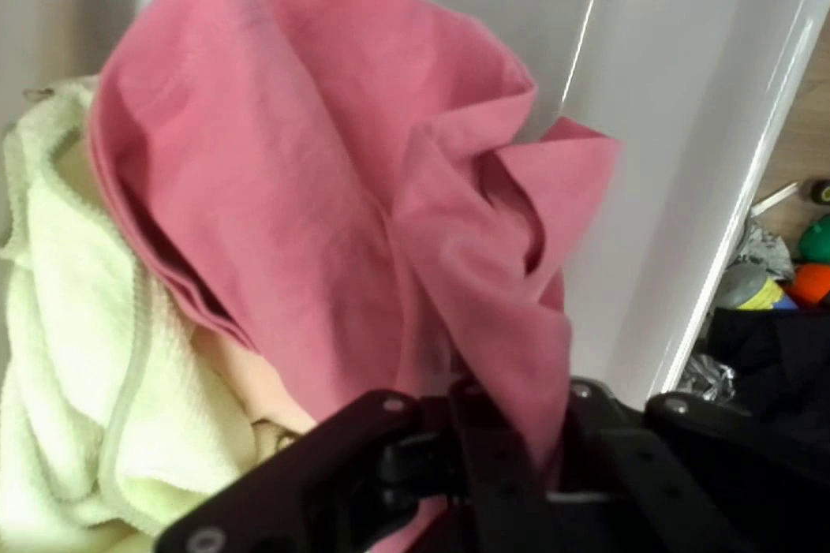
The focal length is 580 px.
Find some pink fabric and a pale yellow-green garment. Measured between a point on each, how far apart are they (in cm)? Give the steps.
Pink fabric: pixel (346, 223), depth: about 16.6 cm
Pale yellow-green garment: pixel (129, 436), depth: about 20.1 cm
Offset in the image plane: about 10.5 cm
Depth offset = 20.1 - 16.6 = 3.5 cm
Straight-line distance = sqrt(offset in the image plane^2 + depth offset^2) = sqrt(10.5^2 + 3.5^2) = 11.1 cm
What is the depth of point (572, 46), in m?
0.263
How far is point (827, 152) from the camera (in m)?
0.619
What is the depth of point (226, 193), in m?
0.169
